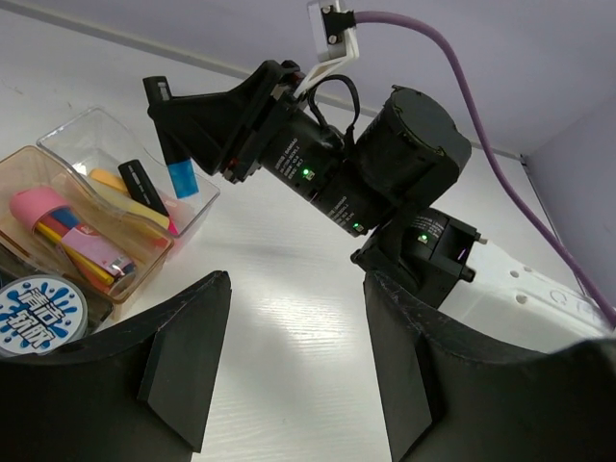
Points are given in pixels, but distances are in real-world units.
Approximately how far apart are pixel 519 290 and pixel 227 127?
0.248 metres

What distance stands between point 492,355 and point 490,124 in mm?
912

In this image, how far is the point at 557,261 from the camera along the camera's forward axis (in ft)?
2.512

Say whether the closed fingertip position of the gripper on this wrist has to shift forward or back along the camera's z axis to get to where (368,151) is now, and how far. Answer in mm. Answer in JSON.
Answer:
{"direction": "forward", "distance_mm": 108}

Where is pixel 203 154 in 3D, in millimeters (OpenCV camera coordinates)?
(-86, -66, 302)

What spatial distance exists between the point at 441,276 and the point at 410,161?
9.1 centimetres

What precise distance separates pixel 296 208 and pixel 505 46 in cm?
49.9

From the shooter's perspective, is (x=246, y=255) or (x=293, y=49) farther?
(x=293, y=49)

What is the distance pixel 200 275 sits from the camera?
420mm

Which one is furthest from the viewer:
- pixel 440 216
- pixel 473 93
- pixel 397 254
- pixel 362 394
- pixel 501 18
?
pixel 473 93

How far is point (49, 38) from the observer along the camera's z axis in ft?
1.577

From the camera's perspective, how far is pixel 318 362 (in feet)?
1.417

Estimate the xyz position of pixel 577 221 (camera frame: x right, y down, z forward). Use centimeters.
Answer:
(60.3, -3.3, 84.0)

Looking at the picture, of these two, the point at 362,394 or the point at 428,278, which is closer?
the point at 428,278

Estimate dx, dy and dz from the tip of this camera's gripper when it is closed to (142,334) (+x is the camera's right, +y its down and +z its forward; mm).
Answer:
(-31, 6, -66)

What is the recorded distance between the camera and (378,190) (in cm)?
27.1

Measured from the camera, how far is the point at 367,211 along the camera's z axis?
0.292 meters

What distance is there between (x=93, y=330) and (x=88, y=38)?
16.78 inches

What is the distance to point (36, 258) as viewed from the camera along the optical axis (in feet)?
1.054

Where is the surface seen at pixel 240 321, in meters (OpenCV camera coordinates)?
(-0.078, 0.094, 0.414)

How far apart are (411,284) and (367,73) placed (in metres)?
0.530

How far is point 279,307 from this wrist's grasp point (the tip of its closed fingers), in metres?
0.303

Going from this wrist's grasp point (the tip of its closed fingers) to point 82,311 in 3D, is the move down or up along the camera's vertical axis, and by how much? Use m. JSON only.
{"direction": "down", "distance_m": 0.042}

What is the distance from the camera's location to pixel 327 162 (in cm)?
27.8

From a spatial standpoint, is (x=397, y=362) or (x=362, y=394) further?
(x=362, y=394)

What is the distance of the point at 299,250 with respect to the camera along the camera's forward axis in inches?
19.48

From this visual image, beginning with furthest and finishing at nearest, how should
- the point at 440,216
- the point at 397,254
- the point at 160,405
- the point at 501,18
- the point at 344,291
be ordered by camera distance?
the point at 501,18
the point at 344,291
the point at 440,216
the point at 397,254
the point at 160,405
